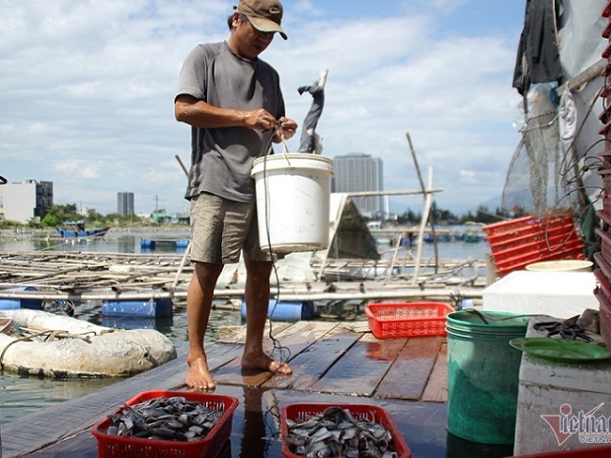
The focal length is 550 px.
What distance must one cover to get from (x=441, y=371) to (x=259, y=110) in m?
1.97

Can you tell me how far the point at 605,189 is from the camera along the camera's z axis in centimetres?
221

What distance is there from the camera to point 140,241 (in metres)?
54.7

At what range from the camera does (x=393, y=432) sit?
2.04 m

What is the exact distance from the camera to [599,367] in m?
1.86

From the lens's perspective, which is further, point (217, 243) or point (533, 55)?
point (533, 55)

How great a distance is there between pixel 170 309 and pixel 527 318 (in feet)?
33.2

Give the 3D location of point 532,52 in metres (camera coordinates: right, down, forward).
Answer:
(3.17, -2.48, 7.66)

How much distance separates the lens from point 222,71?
320 cm

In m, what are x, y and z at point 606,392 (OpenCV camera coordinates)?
(0.99, 0.54, 1.82)

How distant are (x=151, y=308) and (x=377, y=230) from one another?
593 centimetres

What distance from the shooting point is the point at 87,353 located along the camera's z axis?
706cm

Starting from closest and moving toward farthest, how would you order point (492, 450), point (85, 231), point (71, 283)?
point (492, 450), point (71, 283), point (85, 231)

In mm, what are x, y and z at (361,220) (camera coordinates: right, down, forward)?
(1315, -201, 12798)

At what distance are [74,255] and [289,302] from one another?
12788mm

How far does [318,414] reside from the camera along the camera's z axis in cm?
231

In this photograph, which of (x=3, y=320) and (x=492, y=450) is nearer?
(x=492, y=450)

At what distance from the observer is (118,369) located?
7.01 meters

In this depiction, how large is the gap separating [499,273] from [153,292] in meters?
7.27

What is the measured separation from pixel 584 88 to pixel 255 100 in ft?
17.3

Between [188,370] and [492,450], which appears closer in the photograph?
[492,450]

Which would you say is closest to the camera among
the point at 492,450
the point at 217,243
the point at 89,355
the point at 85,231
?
the point at 492,450

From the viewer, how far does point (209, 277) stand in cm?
313
